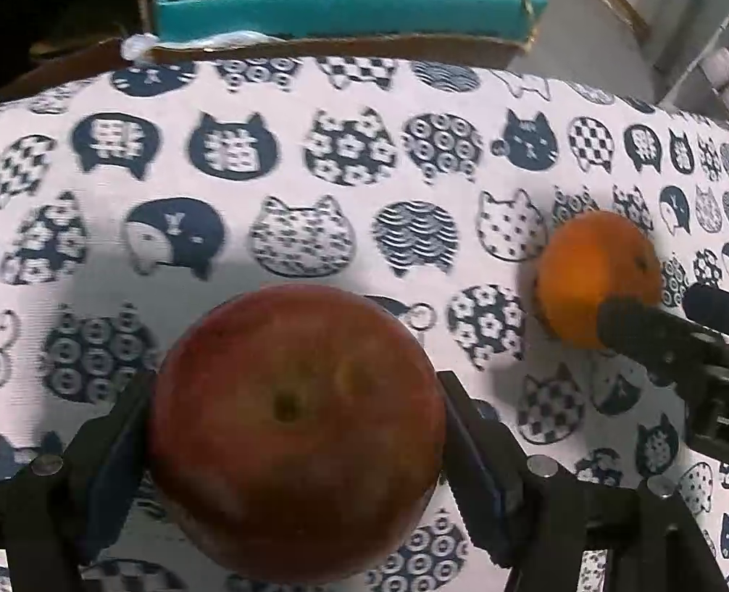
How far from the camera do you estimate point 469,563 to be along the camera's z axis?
0.509 ft

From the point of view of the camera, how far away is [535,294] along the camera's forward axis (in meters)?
0.20

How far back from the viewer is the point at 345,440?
0.08 meters

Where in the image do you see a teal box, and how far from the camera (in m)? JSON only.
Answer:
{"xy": [338, 11], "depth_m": 0.278}

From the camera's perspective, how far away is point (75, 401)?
0.12m

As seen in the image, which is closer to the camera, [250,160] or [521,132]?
[250,160]

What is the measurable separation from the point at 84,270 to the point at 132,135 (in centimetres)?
6.3

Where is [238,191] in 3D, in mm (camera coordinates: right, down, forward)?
(-50, -42, 170)

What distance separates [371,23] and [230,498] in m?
0.33

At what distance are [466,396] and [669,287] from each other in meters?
0.22

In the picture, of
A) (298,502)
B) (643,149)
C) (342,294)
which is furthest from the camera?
(643,149)

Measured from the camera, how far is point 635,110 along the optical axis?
24.5cm

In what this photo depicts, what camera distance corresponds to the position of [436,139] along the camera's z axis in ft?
0.65

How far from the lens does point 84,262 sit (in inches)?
5.27

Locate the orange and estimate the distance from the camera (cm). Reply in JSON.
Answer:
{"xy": [595, 277], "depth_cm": 16.1}

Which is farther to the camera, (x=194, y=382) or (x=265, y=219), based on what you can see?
(x=265, y=219)

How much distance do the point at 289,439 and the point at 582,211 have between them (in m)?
0.21

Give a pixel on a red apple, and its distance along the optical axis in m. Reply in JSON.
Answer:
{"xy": [295, 430], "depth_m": 0.078}

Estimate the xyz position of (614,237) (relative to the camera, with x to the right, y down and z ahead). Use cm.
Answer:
(10.5, -2.1, 16.2)

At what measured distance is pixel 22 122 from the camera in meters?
0.15

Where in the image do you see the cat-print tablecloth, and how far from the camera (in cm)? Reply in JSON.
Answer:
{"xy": [265, 174], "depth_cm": 17.6}
